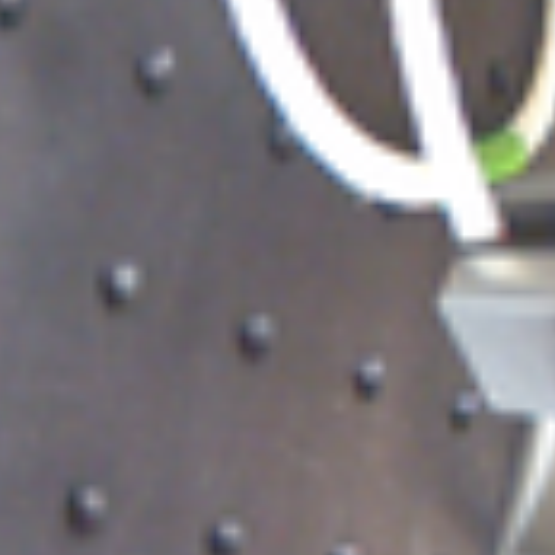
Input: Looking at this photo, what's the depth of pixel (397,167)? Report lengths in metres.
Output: 0.165
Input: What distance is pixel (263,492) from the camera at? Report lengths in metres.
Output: 0.157
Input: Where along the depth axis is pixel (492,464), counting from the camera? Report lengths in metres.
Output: 0.190
